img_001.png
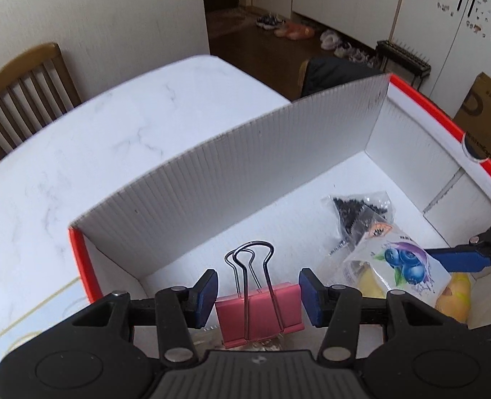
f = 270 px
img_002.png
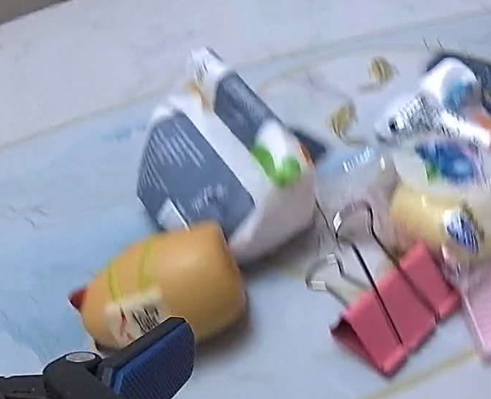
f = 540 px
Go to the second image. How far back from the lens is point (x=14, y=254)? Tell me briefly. Point (x=14, y=254) is at a depth of 313 millimetres.
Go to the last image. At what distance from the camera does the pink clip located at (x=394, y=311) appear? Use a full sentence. Relative to the camera, the pink clip located at (x=394, y=311) sits at a depth of 216 millimetres.
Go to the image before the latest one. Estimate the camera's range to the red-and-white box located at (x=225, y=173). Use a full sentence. The scene depth at the red-and-white box located at (x=225, y=173) is 186 millimetres.
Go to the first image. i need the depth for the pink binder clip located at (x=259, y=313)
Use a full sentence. The camera sees the pink binder clip located at (x=259, y=313) at a depth of 137 millimetres.
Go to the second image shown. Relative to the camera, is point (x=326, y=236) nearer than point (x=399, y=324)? nope
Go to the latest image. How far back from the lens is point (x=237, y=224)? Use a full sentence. Seen from the camera, point (x=237, y=224) lies at a depth of 249 millimetres.
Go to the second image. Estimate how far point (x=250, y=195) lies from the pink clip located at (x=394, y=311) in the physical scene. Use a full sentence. The pink clip located at (x=394, y=311) and point (x=250, y=195) sit about 83 millimetres from each other.
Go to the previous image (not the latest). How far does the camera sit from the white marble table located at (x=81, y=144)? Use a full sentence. The range from the camera to the white marble table located at (x=81, y=144) is 325 millimetres.
